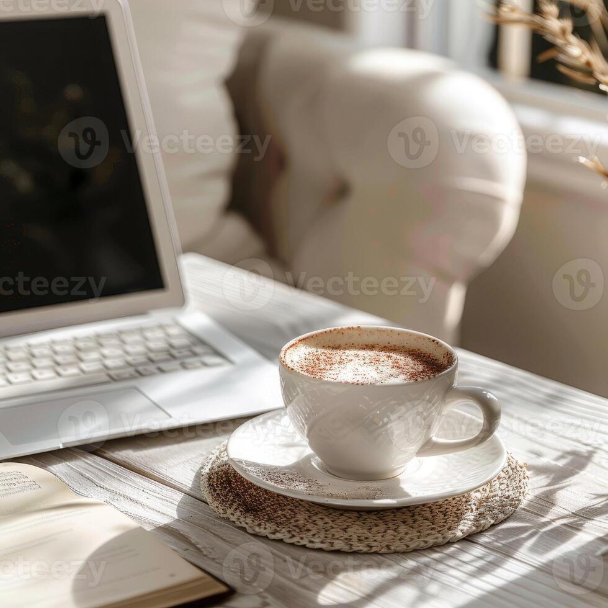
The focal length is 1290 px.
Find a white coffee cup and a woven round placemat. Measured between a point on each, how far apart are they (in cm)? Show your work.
White coffee cup: at (380, 409), depth ~ 67.6 cm
Woven round placemat: at (359, 523), depth ~ 68.2 cm
Offset in the image plane ~ 6.2 cm
Depth offset = 68.2 - 67.6 = 0.6 cm
Total distance = sqrt(offset in the image plane**2 + depth offset**2) = sqrt(6.2**2 + 0.6**2) = 6.2 cm
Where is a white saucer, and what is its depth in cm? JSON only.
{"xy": [313, 484], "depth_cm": 70.1}
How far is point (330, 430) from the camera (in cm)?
69.0
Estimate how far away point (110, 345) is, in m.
0.934
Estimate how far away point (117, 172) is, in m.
1.009
